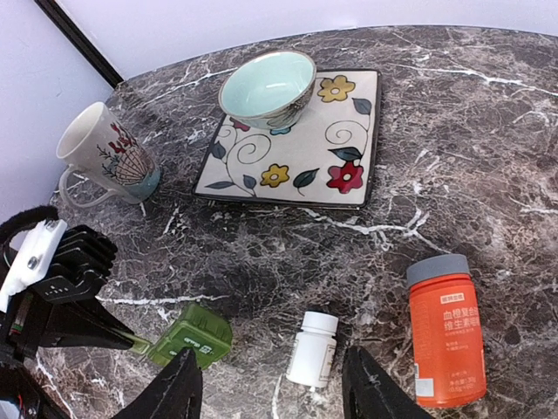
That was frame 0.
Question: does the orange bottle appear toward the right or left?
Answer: Right

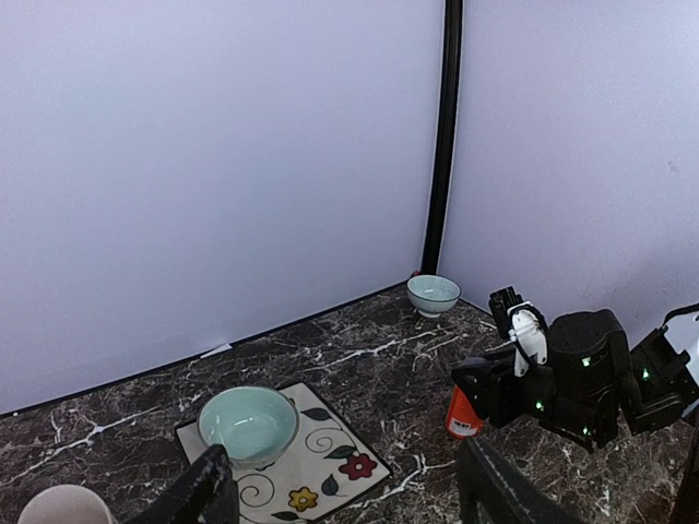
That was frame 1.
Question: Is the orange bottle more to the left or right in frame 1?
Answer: Right

